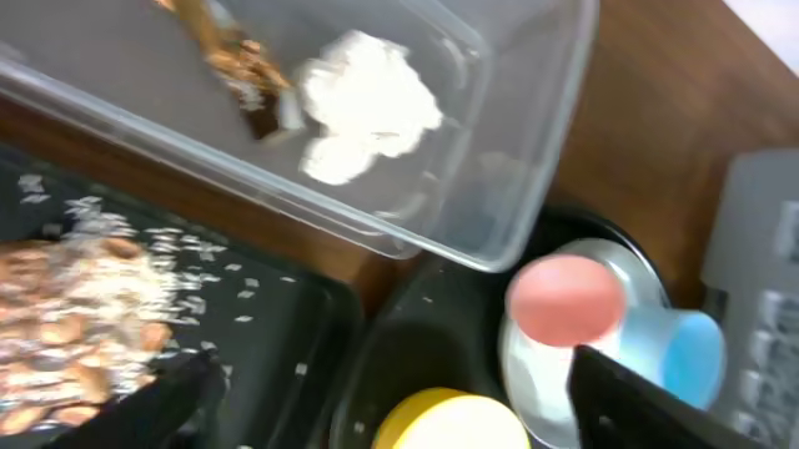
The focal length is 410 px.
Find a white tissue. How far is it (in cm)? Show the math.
Pixel: (368, 101)
Opposite edges: (328, 49), (380, 156)
Span in the image = sqrt((380 - 328)^2 + (156 - 49)^2) = 119 px
Actual span: about 7.2 cm
Distance from the camera = focal length * actual span / span in the image = 410 * 7.2 / 119 = 24.8 cm
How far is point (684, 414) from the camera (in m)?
0.062
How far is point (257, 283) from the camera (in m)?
0.265
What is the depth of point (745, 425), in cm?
37.3
